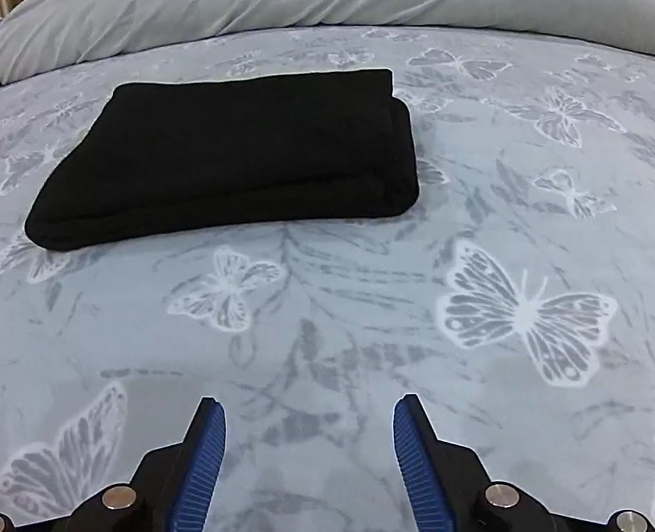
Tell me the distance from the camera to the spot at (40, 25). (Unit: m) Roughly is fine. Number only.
0.83
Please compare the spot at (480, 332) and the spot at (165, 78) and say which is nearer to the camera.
spot at (480, 332)
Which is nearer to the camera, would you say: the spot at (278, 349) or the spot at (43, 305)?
spot at (278, 349)
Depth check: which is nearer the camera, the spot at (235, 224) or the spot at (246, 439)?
spot at (246, 439)
